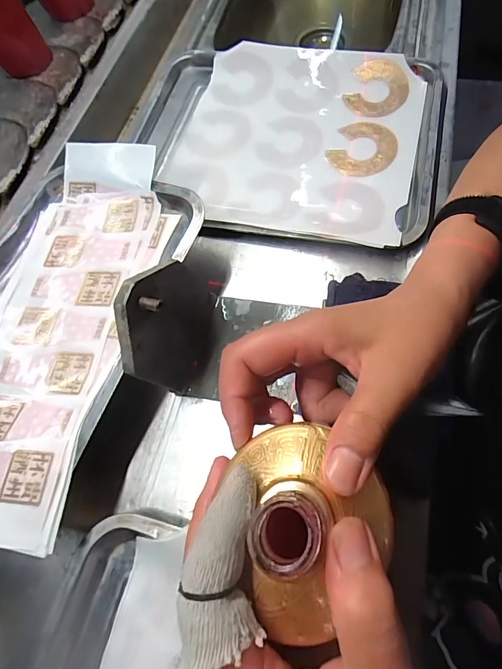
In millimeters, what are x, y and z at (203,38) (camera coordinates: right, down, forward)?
(-72, -475, 566)

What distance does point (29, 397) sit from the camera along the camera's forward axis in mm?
373

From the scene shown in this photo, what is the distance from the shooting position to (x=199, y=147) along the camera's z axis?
482 millimetres

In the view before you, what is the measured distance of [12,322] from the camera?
404 mm

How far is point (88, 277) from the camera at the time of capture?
399 mm

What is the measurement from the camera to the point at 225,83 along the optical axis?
0.51m

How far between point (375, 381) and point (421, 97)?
447mm

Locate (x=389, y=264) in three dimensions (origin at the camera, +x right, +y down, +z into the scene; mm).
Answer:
(149, -77, 378)

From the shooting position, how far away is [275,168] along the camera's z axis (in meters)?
0.45

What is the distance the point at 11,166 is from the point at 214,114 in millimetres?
257

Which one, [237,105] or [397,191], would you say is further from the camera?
[237,105]

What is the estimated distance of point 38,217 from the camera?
43.9 centimetres

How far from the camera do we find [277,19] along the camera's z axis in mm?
696

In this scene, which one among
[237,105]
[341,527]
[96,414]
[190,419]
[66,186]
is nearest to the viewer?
[341,527]

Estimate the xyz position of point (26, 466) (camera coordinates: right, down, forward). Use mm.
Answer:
(-164, 94, 348)

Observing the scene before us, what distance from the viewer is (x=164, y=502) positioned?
0.37m

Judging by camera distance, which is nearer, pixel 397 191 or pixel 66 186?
pixel 397 191

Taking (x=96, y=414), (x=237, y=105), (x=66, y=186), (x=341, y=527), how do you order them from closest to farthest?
1. (x=341, y=527)
2. (x=96, y=414)
3. (x=66, y=186)
4. (x=237, y=105)

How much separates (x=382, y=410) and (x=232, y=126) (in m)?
0.46

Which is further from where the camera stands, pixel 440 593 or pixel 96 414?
pixel 440 593

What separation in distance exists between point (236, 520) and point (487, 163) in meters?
0.30

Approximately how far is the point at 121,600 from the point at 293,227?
0.35m

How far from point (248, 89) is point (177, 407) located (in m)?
0.42
